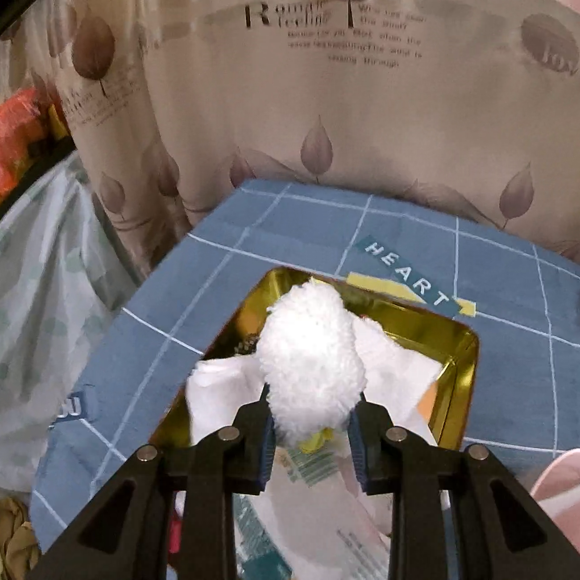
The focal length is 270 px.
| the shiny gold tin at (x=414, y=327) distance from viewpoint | 20.8 centimeters |
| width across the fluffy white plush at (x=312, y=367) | 3.4 centimeters |
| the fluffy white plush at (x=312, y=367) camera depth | 9.2 centimeters |
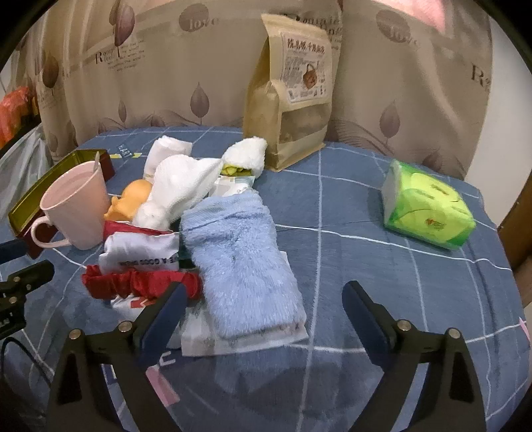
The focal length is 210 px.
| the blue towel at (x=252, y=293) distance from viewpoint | 12.4 centimeters |
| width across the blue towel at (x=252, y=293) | 5.7 centimeters |
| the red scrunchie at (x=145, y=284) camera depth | 12.4 centimeters |
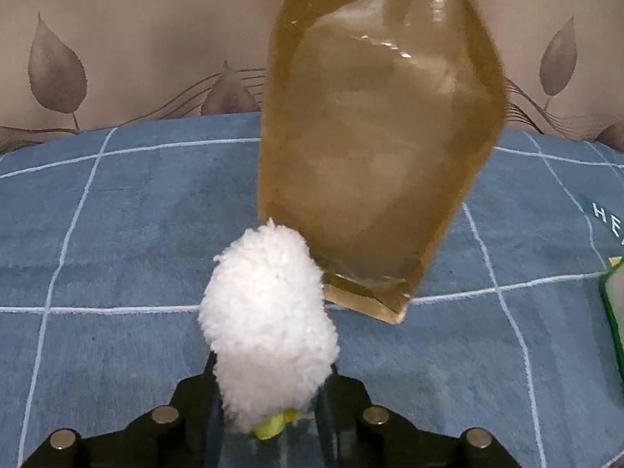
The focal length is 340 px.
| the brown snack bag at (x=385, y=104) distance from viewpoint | 7.8 centimeters |
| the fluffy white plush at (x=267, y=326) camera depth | 9.1 centimeters |
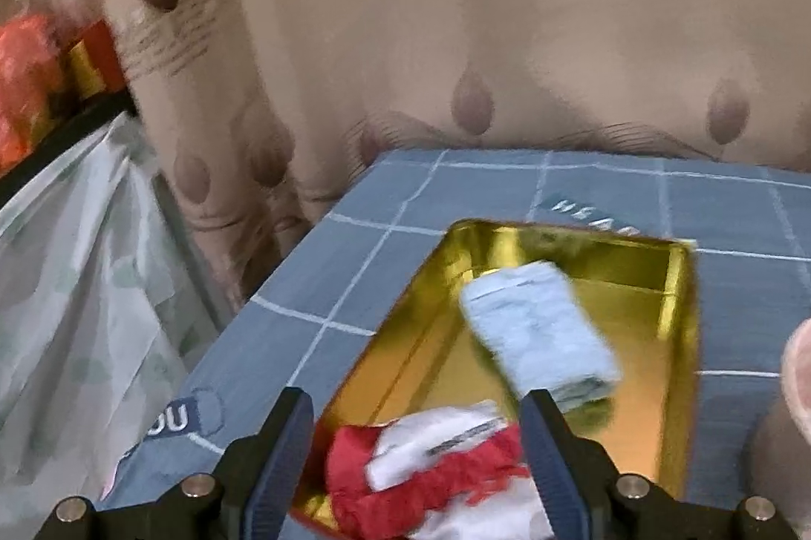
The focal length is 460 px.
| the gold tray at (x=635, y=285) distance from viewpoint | 30.3 centimeters |
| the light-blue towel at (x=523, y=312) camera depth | 27.5 centimeters |
